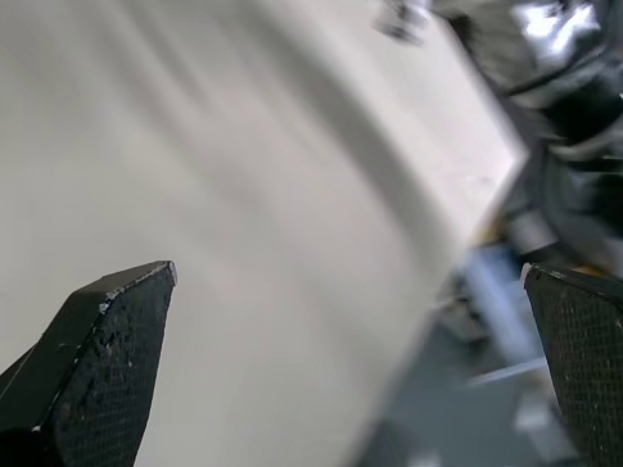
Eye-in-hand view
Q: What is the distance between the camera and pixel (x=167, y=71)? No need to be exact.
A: approx. 24 cm
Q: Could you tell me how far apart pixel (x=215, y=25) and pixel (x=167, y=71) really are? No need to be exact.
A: approx. 6 cm
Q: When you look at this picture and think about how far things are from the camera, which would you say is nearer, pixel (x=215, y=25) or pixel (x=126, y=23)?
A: pixel (x=126, y=23)
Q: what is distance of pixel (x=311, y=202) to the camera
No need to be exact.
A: approx. 29 cm
